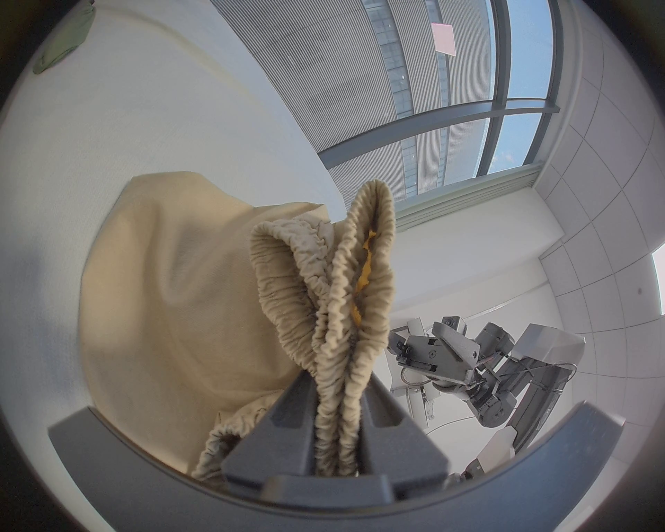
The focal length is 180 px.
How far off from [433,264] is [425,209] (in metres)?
0.60

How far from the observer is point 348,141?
115.4 centimetres

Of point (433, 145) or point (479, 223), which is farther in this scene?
point (479, 223)

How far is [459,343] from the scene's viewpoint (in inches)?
5.39

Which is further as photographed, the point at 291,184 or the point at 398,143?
the point at 398,143

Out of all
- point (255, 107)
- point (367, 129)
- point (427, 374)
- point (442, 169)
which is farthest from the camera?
point (442, 169)

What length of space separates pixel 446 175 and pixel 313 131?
136.2cm

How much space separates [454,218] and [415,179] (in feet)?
2.43

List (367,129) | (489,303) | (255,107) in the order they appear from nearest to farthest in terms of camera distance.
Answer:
(255,107) < (367,129) < (489,303)

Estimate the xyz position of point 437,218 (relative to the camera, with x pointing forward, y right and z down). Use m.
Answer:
(1.861, 1.216, -0.563)

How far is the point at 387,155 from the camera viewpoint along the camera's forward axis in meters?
1.24

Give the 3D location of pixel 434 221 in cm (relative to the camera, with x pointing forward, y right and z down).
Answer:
(188.4, 118.4, -52.1)

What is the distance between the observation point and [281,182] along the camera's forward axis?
1.237 feet

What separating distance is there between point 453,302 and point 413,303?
649 mm

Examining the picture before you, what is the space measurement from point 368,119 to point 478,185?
131.3cm

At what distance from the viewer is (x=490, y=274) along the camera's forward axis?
174.1 centimetres

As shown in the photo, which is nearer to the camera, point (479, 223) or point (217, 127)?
point (217, 127)

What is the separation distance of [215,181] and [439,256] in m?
2.07

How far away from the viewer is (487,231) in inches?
63.93

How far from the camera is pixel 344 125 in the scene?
106.4 centimetres

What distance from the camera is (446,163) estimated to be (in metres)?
1.37

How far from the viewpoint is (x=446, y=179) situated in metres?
1.57

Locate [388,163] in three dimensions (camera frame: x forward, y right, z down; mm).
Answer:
(1316, 460, -848)
